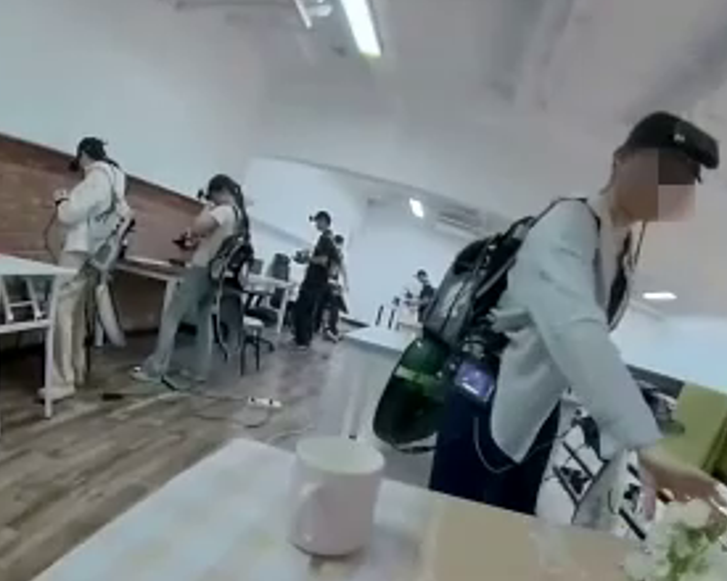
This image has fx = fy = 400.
**Give a pixel on a mug, and its distance along the optical axis in m.**
339,495, 0.30 meters

